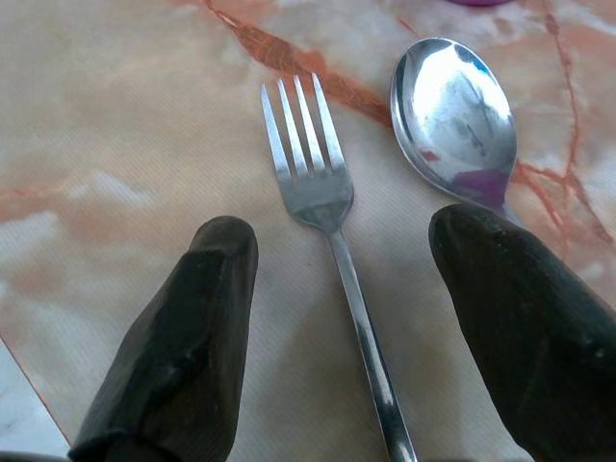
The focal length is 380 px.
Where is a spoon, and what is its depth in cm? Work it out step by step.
Position in the image: (453, 111)
Opposite edges: (448, 40), (457, 197)
Size in pixels = sqrt((457 - 448)**2 + (197 - 40)**2) = 157 px
True size ~ 5.6 cm
Distance = focal length * true size / size in pixels = 380 * 5.6 / 157 = 13.6 cm
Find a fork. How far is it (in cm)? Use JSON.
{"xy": [323, 197], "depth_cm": 12.5}
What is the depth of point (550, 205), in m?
0.13
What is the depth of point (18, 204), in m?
0.13
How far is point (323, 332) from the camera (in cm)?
10.9
